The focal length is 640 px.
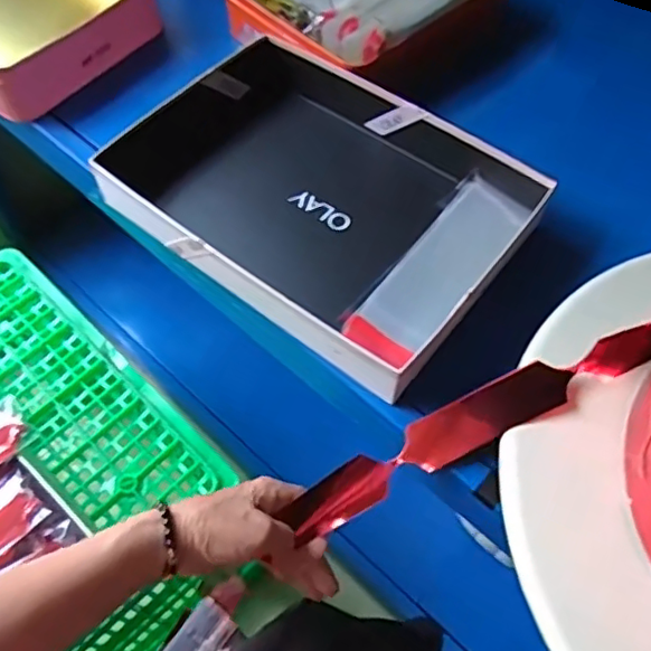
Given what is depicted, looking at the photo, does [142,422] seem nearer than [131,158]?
No

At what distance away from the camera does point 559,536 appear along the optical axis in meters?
0.405

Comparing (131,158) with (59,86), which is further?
(59,86)

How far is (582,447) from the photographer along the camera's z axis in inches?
16.55

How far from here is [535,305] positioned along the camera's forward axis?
1.654 ft

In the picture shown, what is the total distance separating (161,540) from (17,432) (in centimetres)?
25.5

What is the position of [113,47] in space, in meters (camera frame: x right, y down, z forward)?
(-0.211, -0.277, 0.640)

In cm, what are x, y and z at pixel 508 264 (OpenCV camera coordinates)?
(15.0, -5.0, 52.5)

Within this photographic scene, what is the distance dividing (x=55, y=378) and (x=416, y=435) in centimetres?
47.5

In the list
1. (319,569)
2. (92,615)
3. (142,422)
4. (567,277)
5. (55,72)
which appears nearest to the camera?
(92,615)

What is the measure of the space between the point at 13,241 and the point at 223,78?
806 millimetres

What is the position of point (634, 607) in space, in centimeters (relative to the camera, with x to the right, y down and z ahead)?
(18.5, 16.9, 38.4)

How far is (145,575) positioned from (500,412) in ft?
0.837

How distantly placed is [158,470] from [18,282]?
0.315 metres

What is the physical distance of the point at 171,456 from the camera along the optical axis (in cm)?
69.1

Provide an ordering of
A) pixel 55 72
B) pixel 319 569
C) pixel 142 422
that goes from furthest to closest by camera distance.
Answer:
pixel 142 422
pixel 55 72
pixel 319 569

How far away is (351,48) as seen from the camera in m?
0.583

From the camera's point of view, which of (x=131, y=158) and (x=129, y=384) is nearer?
(x=131, y=158)

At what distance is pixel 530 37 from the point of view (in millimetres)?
670

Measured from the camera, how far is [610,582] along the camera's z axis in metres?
0.393

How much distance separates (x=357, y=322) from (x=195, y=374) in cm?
72.2

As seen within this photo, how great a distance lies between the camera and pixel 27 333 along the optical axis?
0.767 metres

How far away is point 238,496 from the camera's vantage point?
430 millimetres
